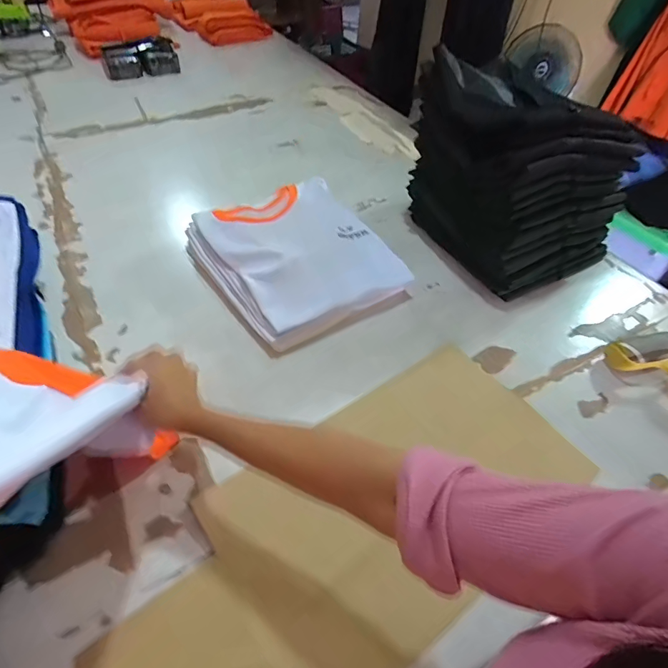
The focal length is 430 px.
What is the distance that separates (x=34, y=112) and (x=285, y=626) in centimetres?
147.4

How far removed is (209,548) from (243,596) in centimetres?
6.7

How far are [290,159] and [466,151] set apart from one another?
1.985 ft

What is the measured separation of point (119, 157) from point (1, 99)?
1.744 ft

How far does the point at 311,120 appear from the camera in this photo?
1.245 m

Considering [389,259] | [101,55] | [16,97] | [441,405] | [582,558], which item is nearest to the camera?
[582,558]

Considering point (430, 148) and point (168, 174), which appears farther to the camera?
point (168, 174)

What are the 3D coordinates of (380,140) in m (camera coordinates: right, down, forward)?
(0.126, -0.530, 1.172)

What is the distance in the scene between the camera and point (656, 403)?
625mm

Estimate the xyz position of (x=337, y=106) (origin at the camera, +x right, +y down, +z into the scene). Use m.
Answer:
(0.010, -0.703, 1.321)

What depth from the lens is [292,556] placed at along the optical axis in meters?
0.466

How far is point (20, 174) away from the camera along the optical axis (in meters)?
1.022

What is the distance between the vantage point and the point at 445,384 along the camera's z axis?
60.5cm

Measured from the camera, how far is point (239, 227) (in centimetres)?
77.0

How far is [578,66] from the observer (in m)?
2.088

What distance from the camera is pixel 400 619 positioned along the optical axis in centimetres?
42.5

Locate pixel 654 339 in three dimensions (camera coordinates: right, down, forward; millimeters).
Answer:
(524, 9, 699)

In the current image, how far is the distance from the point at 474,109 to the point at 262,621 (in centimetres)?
81.9

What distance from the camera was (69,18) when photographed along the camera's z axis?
1.691 metres

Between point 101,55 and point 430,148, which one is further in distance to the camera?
point 101,55

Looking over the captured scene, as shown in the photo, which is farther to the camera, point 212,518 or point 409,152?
point 409,152

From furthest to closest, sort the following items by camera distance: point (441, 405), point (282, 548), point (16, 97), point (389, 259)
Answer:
point (16, 97)
point (389, 259)
point (441, 405)
point (282, 548)

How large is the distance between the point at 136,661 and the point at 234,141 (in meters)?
1.136
